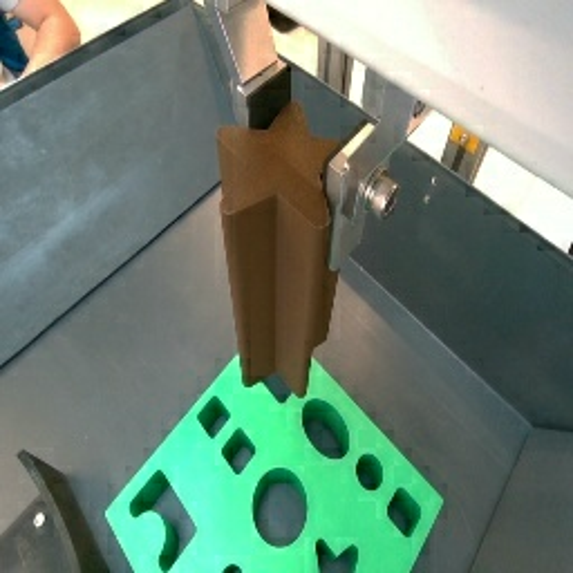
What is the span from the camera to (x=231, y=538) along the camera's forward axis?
0.318m

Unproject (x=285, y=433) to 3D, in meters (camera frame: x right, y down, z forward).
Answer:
(0.005, 0.114, 0.360)

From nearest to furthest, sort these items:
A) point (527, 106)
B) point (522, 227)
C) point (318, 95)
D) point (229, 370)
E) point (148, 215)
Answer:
point (527, 106)
point (522, 227)
point (229, 370)
point (318, 95)
point (148, 215)

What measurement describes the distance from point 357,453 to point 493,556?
0.150 m

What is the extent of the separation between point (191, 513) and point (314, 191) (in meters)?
0.298

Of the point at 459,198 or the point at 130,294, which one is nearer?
the point at 459,198

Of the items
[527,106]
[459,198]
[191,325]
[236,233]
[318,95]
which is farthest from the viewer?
[191,325]

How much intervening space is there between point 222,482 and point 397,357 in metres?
0.246

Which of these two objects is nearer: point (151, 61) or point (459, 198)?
point (459, 198)

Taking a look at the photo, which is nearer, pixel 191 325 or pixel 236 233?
pixel 236 233

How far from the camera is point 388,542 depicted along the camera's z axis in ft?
1.035

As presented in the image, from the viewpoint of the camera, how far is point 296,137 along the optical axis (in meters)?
0.130

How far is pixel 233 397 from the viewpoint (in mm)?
376

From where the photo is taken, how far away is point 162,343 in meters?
0.460

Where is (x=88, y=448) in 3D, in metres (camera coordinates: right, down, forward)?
(-0.223, 0.142, 0.402)

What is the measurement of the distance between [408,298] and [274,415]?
223mm

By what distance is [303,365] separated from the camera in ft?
0.520

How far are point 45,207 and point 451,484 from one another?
54.4 cm

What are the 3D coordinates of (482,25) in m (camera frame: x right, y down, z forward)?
(0.036, -0.035, 0.061)

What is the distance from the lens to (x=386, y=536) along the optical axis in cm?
31.8

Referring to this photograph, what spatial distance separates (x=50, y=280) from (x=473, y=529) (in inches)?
21.77

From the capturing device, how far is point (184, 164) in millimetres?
543

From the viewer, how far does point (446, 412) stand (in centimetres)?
41.6
